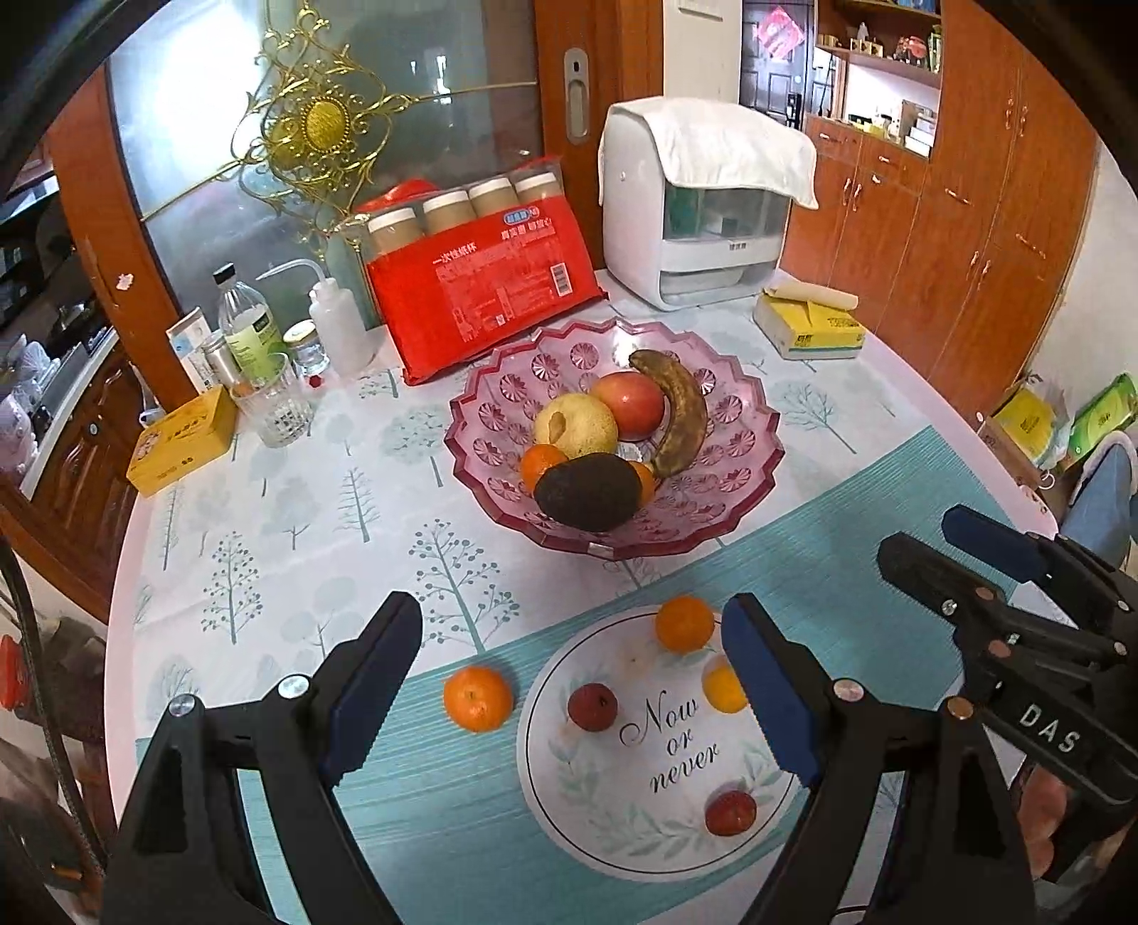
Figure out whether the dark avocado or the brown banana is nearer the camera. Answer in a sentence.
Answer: In the comparison between the brown banana and the dark avocado, the closer to the camera is the dark avocado.
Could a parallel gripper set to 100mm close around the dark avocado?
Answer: yes
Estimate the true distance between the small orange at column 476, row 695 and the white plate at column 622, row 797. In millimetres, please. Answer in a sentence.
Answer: Measured point to point, the small orange at column 476, row 695 and the white plate at column 622, row 797 are 118mm apart.
